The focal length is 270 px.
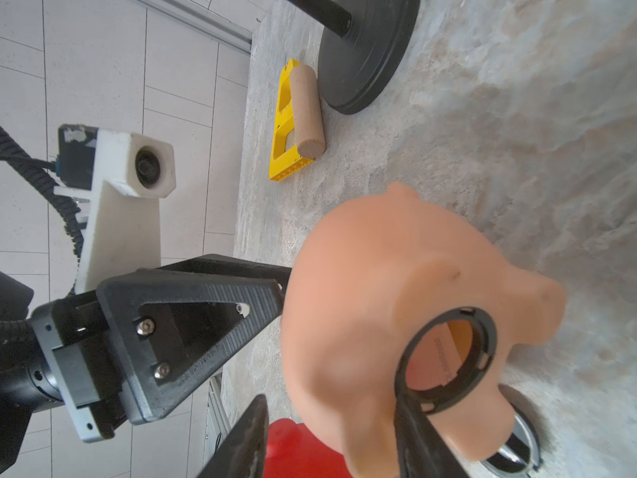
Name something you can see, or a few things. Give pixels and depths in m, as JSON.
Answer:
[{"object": "wooden cylinder", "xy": [305, 111], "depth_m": 0.290}]

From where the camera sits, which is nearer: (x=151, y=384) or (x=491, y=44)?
(x=151, y=384)

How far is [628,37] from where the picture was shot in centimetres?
10.7

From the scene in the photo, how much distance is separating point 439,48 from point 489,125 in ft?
0.22

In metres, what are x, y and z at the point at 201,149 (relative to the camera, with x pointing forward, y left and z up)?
(0.608, 0.253, 0.180)

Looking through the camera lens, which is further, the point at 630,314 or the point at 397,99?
the point at 397,99

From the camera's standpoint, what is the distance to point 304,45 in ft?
1.15

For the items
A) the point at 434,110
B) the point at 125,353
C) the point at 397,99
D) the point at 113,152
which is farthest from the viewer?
the point at 397,99

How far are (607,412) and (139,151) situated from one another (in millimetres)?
250

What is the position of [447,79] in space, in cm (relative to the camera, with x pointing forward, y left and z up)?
(17.4, -8.4, 9.5)

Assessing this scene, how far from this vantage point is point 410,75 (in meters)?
0.20

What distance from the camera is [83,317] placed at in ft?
0.43

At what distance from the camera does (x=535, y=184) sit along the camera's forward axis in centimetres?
12.9

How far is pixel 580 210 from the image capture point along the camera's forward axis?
0.11 m

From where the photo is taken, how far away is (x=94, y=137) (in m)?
0.15

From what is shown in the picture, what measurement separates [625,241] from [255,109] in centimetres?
51.6

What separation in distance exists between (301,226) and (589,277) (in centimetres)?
26.4

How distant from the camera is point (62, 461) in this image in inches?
22.39
